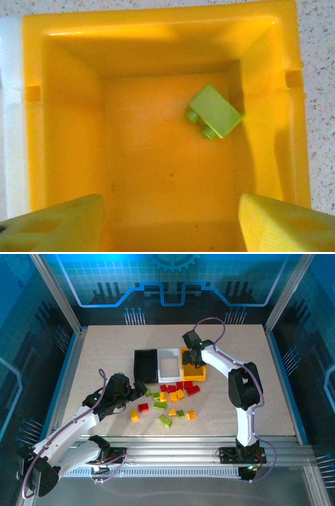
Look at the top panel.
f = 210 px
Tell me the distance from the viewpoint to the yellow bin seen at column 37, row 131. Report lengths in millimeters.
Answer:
About 88 mm
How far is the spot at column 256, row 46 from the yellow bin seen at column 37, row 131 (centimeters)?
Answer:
About 11.2 cm
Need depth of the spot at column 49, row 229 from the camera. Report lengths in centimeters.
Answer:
About 7.1 cm
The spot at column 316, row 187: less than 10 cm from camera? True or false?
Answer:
False
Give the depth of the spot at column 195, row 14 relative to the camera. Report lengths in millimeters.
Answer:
About 88 mm
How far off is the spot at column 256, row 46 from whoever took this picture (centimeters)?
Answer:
About 10.5 cm
